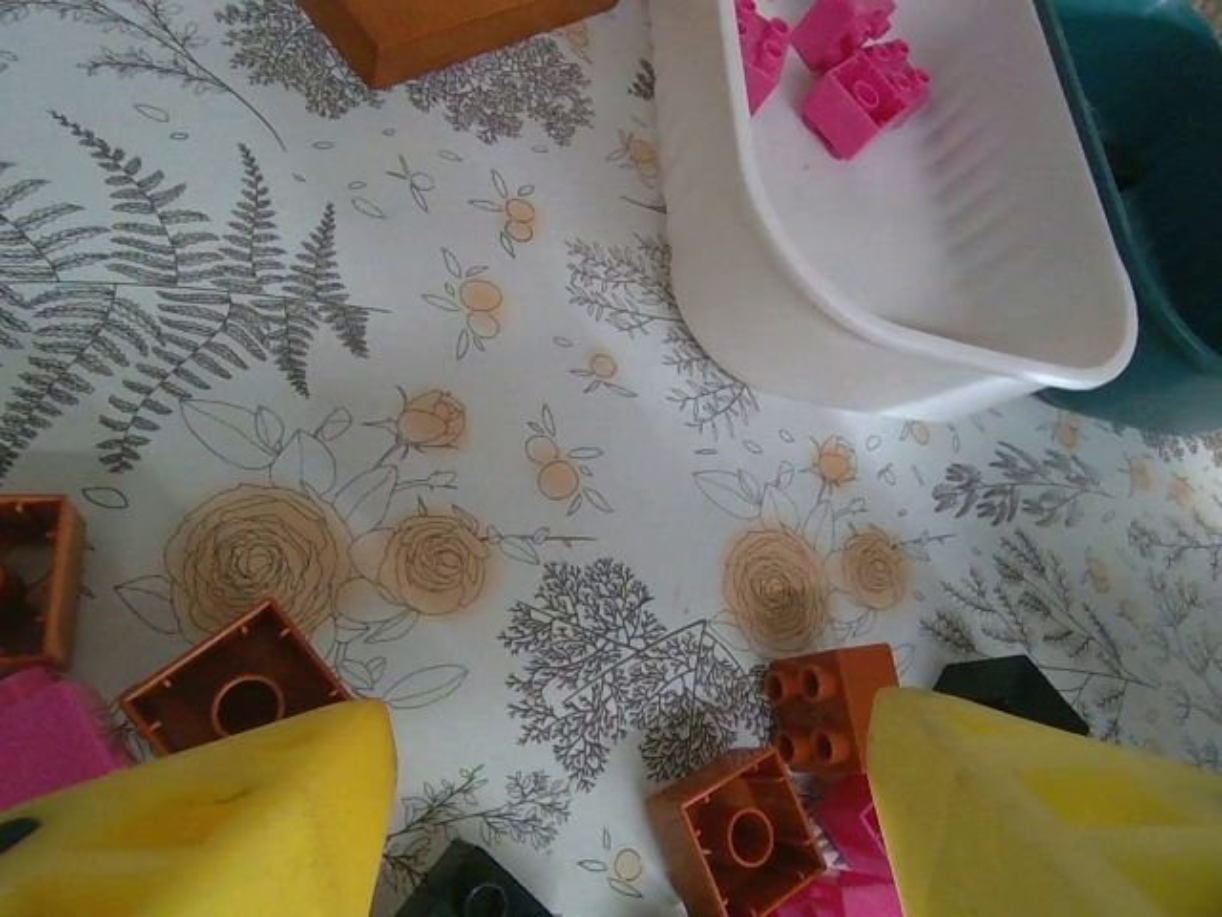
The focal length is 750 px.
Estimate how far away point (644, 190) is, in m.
0.269
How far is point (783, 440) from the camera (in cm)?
25.5
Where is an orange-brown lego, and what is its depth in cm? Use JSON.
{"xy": [732, 826], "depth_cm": 17.8}
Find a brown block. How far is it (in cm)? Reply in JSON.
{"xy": [392, 39], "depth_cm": 22.2}
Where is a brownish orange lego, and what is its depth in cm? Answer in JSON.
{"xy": [821, 692], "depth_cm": 19.5}
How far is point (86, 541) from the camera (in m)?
0.162
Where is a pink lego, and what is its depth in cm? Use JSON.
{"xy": [816, 46], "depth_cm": 32.6}
